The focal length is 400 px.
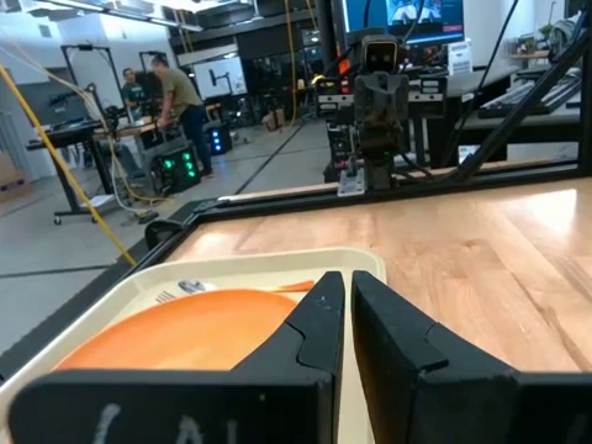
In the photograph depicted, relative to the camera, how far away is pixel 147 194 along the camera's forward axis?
4546mm

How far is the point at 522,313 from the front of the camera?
0.368m

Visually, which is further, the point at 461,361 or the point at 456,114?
the point at 456,114

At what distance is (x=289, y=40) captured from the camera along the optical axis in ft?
16.831

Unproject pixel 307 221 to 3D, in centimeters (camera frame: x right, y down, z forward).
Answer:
(2.1, -0.1, 72.0)

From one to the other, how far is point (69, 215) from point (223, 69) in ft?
8.525

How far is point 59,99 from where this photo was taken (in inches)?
168.98

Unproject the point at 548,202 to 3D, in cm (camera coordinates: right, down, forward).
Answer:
(38.7, -2.9, 59.8)

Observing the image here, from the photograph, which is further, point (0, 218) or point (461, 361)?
point (0, 218)

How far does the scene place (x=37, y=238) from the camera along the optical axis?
4034 millimetres

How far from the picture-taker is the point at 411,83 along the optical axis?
1.790 feet

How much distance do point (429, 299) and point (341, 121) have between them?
28.6 cm

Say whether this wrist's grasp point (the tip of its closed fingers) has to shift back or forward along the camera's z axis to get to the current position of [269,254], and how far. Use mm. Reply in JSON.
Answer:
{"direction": "forward", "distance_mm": 438}

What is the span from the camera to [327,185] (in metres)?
0.861

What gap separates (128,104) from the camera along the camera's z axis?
14.037ft

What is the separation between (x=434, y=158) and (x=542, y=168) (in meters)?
0.280

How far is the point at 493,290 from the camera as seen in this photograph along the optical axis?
0.411m

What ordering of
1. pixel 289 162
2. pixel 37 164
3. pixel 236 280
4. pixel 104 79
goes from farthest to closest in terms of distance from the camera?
pixel 37 164 → pixel 104 79 → pixel 289 162 → pixel 236 280

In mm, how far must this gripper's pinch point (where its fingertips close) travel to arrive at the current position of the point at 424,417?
54

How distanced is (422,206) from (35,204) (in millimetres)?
5922

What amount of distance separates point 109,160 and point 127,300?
443.3 centimetres

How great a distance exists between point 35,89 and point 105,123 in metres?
1.112

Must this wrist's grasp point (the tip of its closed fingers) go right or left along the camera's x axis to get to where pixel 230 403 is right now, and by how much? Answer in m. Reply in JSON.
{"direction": "left", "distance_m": 0.019}

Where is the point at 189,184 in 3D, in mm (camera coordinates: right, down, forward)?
(-1211, -428, 4589)

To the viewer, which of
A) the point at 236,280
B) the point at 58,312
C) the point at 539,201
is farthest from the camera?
the point at 58,312

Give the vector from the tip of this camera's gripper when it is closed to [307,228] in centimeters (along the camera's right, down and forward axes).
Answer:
(0.7, -0.9, 57.0)

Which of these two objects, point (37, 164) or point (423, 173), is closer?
point (423, 173)
